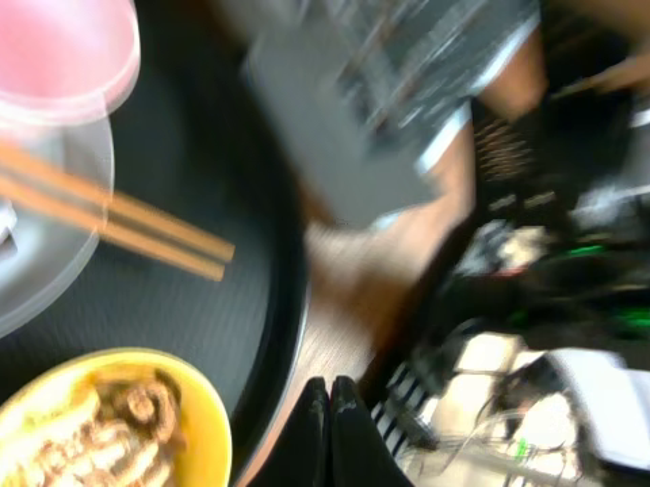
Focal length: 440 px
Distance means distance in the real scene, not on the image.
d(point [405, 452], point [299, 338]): 16.8 centimeters
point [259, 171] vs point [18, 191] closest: Point [18, 191]
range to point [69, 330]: 23.3 centimeters
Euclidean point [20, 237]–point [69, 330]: 5.4 centimeters
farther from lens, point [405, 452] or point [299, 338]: Point [405, 452]
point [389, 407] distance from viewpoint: 38.3 centimeters
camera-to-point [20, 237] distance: 21.8 centimeters
